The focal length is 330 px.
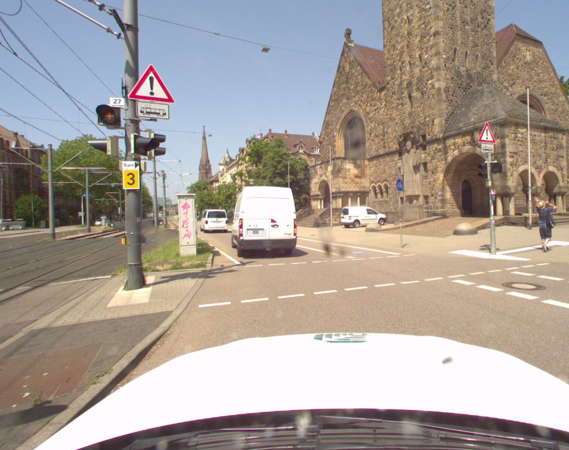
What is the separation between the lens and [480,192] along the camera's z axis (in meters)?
25.7

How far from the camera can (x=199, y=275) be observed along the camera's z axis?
8.62 metres

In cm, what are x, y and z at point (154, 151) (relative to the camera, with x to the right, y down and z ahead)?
(-258, -150, 718)

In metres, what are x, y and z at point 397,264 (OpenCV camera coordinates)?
(3.41, 1.15, 9.47)

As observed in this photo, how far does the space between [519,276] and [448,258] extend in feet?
11.1

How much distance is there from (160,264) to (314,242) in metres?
9.71

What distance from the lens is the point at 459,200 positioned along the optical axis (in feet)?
80.2

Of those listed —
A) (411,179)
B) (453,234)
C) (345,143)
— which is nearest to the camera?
(453,234)

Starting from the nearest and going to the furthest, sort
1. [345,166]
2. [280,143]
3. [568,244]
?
1. [568,244]
2. [345,166]
3. [280,143]

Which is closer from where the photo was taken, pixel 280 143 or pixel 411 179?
pixel 411 179

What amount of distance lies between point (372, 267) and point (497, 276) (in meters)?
3.22

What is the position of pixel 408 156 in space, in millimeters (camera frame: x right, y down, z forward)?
(10780, -5846, 26753)

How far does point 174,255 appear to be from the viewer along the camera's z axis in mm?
11749

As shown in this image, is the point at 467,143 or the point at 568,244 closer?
the point at 568,244

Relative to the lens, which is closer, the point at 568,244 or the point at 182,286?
the point at 182,286

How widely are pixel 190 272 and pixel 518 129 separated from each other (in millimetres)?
21382

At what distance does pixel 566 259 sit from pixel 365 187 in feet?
81.5

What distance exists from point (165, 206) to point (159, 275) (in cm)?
3965

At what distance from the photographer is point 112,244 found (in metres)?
20.3

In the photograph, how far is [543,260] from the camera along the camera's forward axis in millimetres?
9083

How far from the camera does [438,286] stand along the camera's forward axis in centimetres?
649

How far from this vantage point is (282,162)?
46.6 meters

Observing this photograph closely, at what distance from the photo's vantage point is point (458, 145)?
22.1 m
